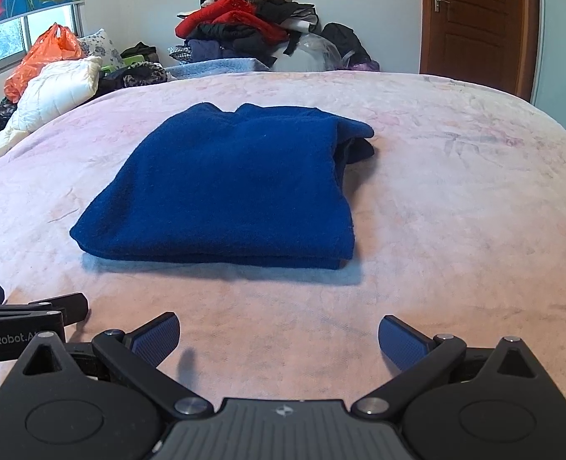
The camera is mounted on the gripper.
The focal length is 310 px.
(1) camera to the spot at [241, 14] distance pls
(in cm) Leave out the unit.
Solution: 145.9
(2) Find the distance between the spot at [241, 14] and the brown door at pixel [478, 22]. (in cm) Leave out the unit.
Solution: 169.6
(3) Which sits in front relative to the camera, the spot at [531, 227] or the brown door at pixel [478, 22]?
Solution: spot at [531, 227]
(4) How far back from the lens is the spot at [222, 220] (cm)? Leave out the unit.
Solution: 19.5
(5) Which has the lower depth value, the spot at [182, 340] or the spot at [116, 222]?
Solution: spot at [182, 340]
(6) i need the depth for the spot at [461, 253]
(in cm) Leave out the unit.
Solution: 18.8
